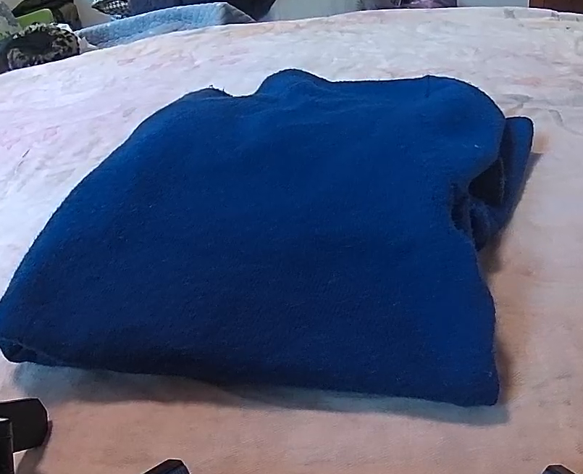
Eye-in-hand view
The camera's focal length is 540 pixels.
Q: The spot at (185,404) is less than 26 centimeters from camera, true? (Y/N)
A: Y.
Q: Please determine whether the spot at (292,329) is closer to the camera than the spot at (2,291). (Y/N)
A: Y.
Q: i need the depth for the spot at (62,420)
Use centimeters.
A: 18.3 centimeters.
Q: Not the pixel distance, the real one: how far is the spot at (98,120) from the spot at (355,380) in centimeters?
A: 41.3 centimeters.
Q: Let me know the depth of the spot at (98,120). Use centimeters.
A: 48.7 centimeters.
Q: between the spot at (355,380) and the spot at (209,253) which is further from camera
A: The spot at (209,253).
Q: Distance between the spot at (62,420) and the spot at (292,329) please
Use centimeters.
A: 9.5 centimeters.
Q: Based on this photo, what's the distance between the spot at (185,404) and the spot at (2,291) in centimeters?
A: 15.4 centimeters.
